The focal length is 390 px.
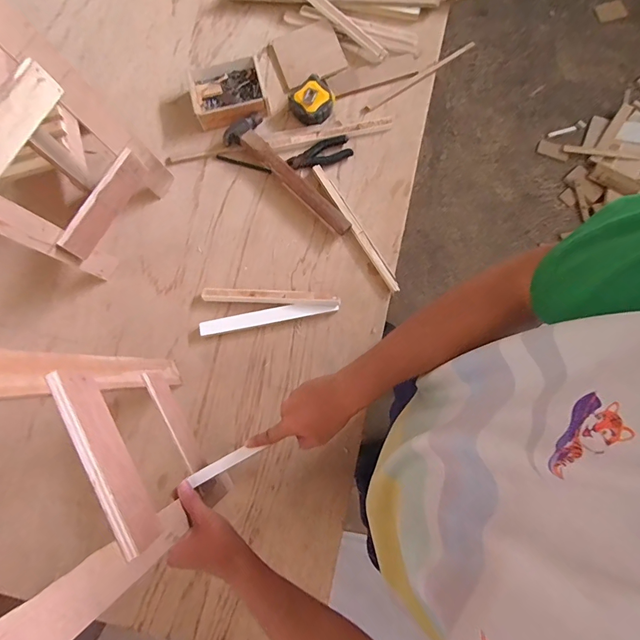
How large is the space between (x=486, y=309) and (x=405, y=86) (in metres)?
0.608

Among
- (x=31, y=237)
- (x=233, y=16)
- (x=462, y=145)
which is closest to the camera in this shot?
(x=31, y=237)

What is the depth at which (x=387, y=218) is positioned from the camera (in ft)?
2.422

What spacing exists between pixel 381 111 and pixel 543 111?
122.7 cm

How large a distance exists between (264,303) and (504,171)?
1.281m

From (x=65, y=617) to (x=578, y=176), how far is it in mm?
1837

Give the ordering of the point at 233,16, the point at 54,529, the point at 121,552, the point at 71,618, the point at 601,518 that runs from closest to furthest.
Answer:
the point at 601,518 < the point at 71,618 < the point at 121,552 < the point at 54,529 < the point at 233,16

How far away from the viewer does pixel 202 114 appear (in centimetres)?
75.2

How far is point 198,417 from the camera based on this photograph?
68.0 cm

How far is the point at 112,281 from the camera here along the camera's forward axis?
0.735 m

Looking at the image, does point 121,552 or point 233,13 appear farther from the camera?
point 233,13

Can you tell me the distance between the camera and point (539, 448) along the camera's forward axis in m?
0.232

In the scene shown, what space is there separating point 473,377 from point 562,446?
0.525 feet

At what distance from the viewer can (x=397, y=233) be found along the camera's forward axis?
73.5cm

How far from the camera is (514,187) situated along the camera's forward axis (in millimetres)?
1510

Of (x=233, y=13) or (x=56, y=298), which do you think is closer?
(x=56, y=298)

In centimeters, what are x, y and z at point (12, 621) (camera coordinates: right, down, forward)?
(-20.6, 20.1, 26.7)

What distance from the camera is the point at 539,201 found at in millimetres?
1495

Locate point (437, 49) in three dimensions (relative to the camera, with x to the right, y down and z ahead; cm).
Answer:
(24.2, -55.5, 79.2)

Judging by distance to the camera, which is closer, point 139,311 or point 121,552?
point 121,552

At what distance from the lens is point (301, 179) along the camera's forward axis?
0.729 m

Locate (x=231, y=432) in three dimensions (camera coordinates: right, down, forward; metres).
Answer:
(-0.153, 0.196, 0.682)

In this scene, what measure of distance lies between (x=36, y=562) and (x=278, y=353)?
50.8 centimetres
